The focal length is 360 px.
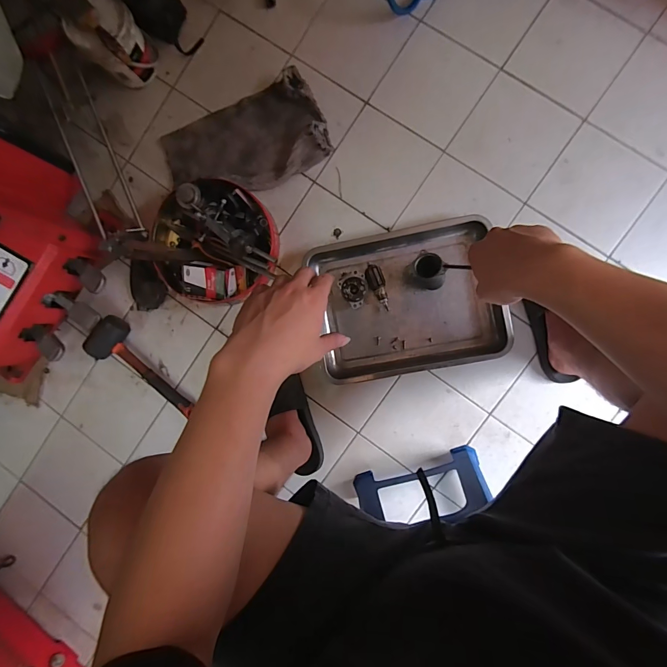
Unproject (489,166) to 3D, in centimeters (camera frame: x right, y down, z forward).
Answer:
(31.4, -33.7, 73.2)

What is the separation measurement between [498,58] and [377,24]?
26.2cm

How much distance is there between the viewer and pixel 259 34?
0.787 meters

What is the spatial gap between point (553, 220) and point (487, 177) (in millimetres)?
158

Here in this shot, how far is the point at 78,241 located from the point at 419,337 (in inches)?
30.86

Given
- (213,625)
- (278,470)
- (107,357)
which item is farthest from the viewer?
(107,357)

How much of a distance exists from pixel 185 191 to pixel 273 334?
0.585 metres

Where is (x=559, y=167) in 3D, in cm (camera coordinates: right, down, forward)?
(45.4, -33.4, 72.9)

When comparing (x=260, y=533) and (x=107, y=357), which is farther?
(x=107, y=357)

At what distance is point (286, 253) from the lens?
79.3 centimetres

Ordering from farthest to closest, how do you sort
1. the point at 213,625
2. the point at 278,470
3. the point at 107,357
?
the point at 107,357 > the point at 278,470 > the point at 213,625

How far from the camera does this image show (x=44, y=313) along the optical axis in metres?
0.792

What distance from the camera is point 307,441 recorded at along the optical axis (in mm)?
750

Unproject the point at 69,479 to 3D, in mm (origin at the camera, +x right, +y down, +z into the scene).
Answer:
(-637, 352, 875)

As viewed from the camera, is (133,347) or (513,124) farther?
(133,347)

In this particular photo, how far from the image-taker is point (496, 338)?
730 mm

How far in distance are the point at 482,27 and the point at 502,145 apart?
250mm

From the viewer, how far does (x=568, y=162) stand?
28.65 inches

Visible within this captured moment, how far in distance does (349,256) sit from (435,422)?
40.1cm

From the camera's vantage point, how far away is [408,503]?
0.774m

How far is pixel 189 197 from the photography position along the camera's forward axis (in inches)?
29.54

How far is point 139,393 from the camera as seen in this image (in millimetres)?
849

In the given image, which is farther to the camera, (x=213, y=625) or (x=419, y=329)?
(x=419, y=329)
